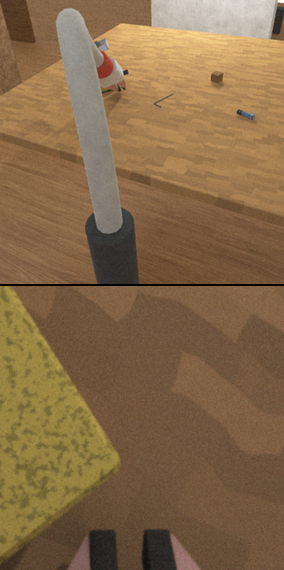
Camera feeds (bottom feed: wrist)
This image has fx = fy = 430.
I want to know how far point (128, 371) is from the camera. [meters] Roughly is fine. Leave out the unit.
0.14

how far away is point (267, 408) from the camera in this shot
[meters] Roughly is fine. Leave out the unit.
0.16

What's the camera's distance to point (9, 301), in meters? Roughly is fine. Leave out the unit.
0.09

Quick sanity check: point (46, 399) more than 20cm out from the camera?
no

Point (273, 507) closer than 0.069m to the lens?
no

